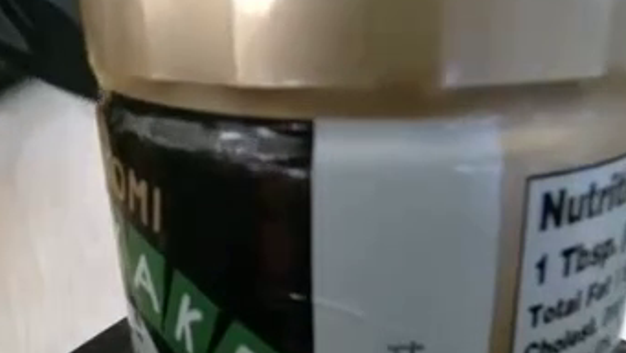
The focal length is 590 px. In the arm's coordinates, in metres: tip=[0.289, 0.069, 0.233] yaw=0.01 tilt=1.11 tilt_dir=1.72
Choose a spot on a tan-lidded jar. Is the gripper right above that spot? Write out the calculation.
Tan-lidded jar: pixel (384, 50)
Spot straight below the gripper: below the image
Error right in the image ≈ 0.015 m
Error up in the image ≈ -0.016 m (measured in the arm's xy plane; from this camera angle, the point appears above the landing spot)
Image right, in the arm's axes = (cos(yaw), sin(yaw)) = (cos(0.01), sin(0.01)) = (1.000, 0.010)
Image up, in the arm's axes = (-sin(yaw), cos(yaw)) = (-0.010, 1.000)
Move = error right × image right + error up × image up = 0.015 × (1.000, 0.010) + (-0.016) × (-0.010, 1.000) = (0.015, -0.016) m
Goal = tip + move = (0.289, 0.069) + (0.015, -0.016) = (0.304, 0.053) m
Length of the move = √(0.015² + (-0.016)²) = 0.022 m
Lined up (within 0.02 m)? 0.022 ≥ 0.02, so no
